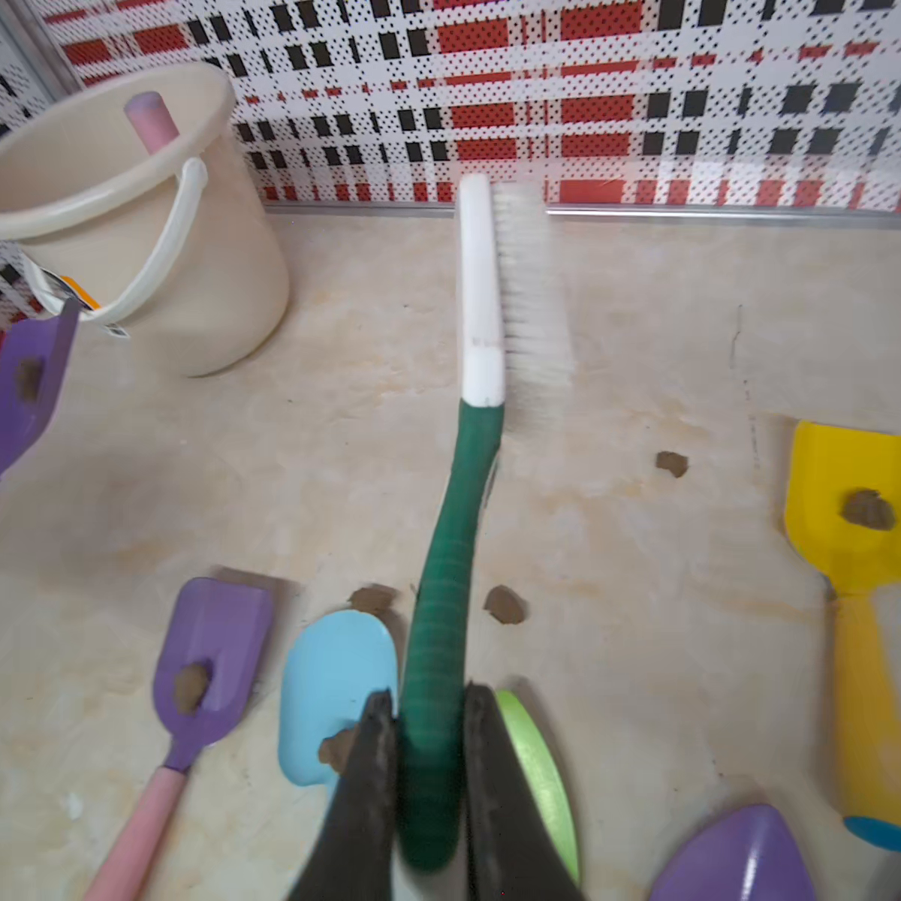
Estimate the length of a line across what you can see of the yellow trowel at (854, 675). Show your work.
Actual size ≈ 20.1 cm
Edge pixels: (851, 831), (860, 431)
Size in the image = √((860 - 851)² + (831 - 431)²) = 400 px
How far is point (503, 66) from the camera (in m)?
0.484
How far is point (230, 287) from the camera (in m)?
0.426
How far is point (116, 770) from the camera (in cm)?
30.5
